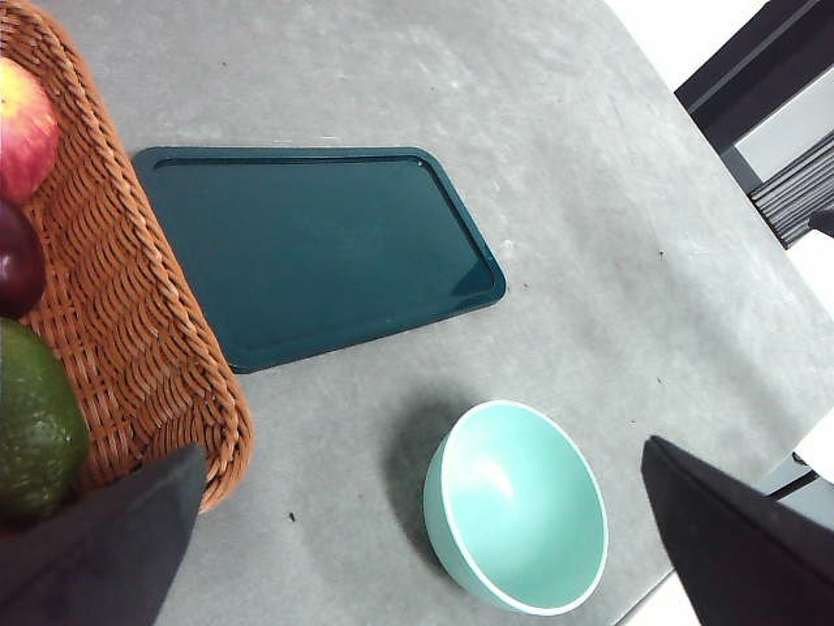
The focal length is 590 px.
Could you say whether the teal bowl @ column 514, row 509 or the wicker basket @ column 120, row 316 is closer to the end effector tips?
wicker basket
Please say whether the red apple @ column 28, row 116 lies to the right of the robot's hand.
no
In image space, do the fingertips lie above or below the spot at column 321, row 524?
above
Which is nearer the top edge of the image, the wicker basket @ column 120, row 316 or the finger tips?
the wicker basket @ column 120, row 316
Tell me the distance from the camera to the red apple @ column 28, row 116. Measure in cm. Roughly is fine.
27
